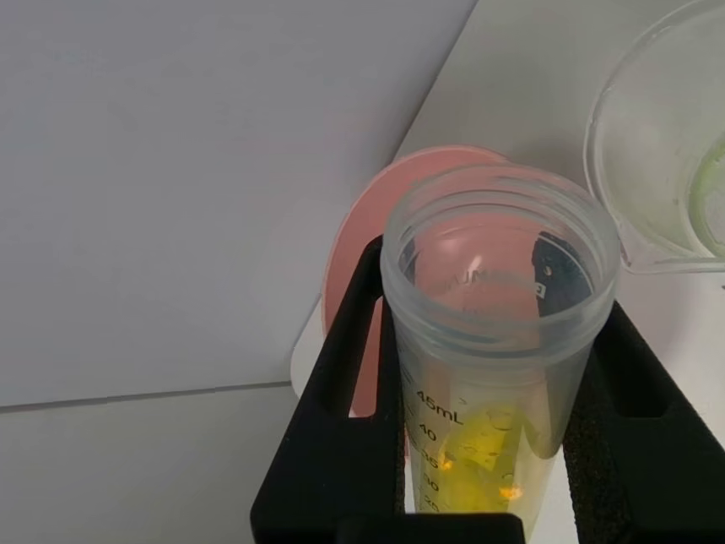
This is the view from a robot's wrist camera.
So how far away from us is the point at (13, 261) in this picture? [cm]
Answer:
28.6 centimeters
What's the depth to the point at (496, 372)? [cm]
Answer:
8.1 centimeters
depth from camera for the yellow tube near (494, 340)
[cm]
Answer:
7.8 centimeters
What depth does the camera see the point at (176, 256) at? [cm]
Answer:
33.6 centimeters
